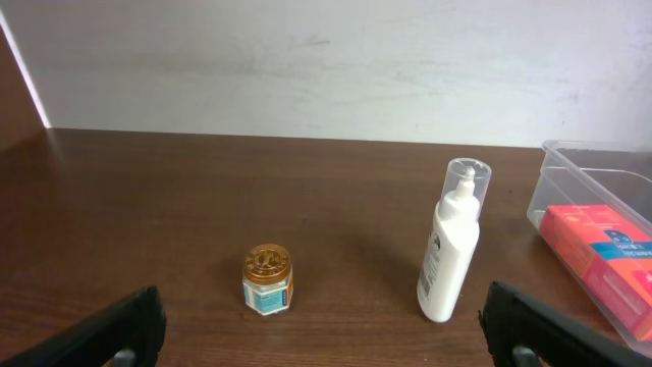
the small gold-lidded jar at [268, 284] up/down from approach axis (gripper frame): Down by 4.6 inches.
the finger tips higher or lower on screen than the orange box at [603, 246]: Lower.
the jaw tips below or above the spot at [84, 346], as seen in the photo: Above.
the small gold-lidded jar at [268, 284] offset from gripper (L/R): Left by 1.9 inches.
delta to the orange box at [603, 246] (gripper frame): Right by 10.0 inches; down by 4.4 inches; forward by 6.9 inches.
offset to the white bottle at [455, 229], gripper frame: Right by 3.7 inches; down by 2.5 inches; forward by 5.1 inches.
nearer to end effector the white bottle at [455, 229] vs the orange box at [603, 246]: The white bottle.
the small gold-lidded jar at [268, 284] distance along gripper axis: 5.2 inches.
